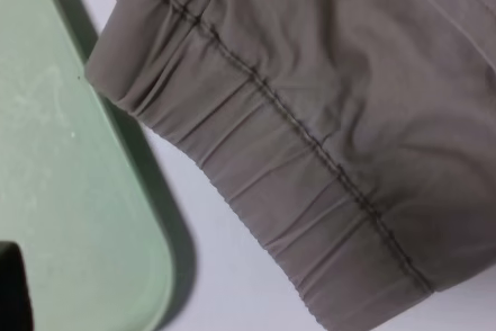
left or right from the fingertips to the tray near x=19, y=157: left
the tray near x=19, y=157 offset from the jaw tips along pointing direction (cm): 16
